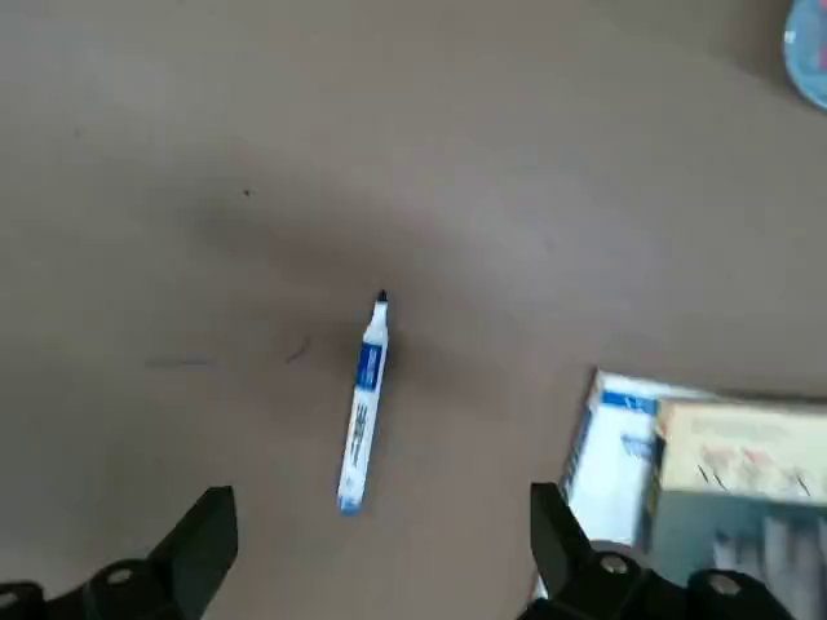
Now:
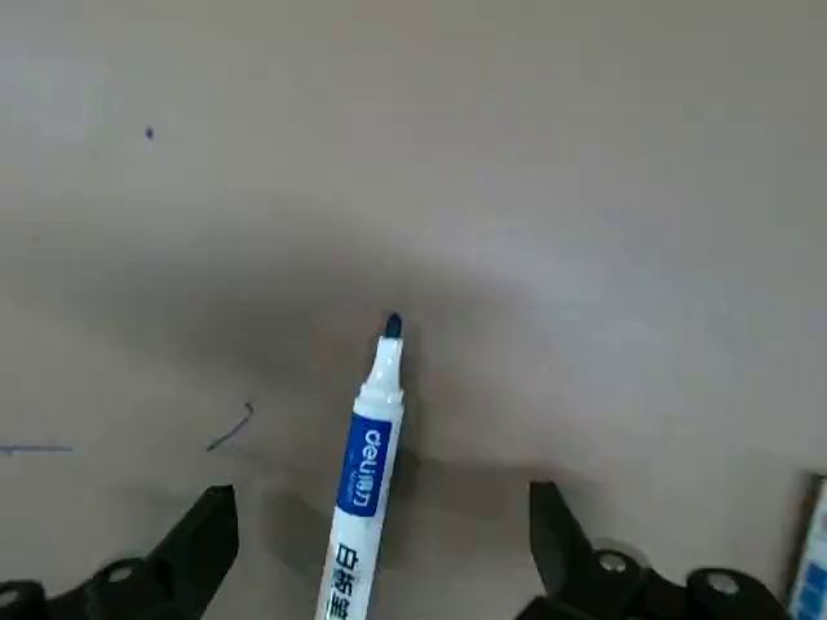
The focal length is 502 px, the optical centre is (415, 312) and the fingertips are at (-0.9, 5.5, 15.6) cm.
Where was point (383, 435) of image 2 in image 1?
[377, 352]
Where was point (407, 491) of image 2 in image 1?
[395, 365]
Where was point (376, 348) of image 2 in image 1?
[374, 307]
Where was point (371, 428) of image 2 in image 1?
[371, 348]
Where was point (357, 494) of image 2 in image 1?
[366, 380]
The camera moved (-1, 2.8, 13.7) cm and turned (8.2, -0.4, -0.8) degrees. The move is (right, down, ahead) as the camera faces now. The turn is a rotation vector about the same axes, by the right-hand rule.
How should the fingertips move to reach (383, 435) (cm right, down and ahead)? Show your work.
Same point in image 1: (377, 352)
Lens distortion: small
Corrected for the turn = (377, 352) rotated by (-8.2, 0.4, 0.8) degrees = (379, 425)
Parallax in y = 425 - 435 = -10 px
Pixels from centre = 425 - 312 = 113 px
Depth = (focal length * move down - pixels from centre * move ahead) / parallax = (502 * 2.8 - 113 * 13.7) / (-10) = (1405.6 - 1548.1) / (-10) = -142.5 / (-10) = 14.2 cm
Right of the camera = (x - centre x) * depth / focal length = (383 - 415) * 14.2 / 502 = -0.9 cm
Down from the camera = (y - centre y) * depth / focal length = (435 - 312) * 14.2 / 502 = 3.5 cm
From the fingertips = (right, down, depth) - fingertips = (-0.9, 3.5, 14.2) - (-0.9, 5.5, 15.6) = (0.0, -2.0, -1.4) cm
Between the fingers? no
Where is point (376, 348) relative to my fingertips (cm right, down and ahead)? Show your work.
Same point in image 1: (374, 307)
Lens distortion: small
Corrected for the turn = (374, 307) rotated by (-8.2, 0.4, 0.8) degrees = (377, 379)
Parallax in y = 379 - 348 = 31 px
Pixels from centre = 379 - 312 = 67 px
Depth = (focal length * move down - pixels from centre * move ahead) / parallax = (502 * 2.8 - 67 * 13.7) / 31 = (1405.6 - 917.9) / 31 = 487.7 / 31 = 15.7 cm
Right of the camera = (x - centre x) * depth / focal length = (376 - 415) * 15.7 / 502 = -1.2 cm
Down from the camera = (y - centre y) * depth / focal length = (348 - 312) * 15.7 / 502 = 1.1 cm
From the fingertips = (right, down, depth) - fingertips = (-1.2, 1.1, 15.7) - (-0.9, 5.5, 15.6) = (-0.3, -4.4, 0.1) cm
Between the fingers? no
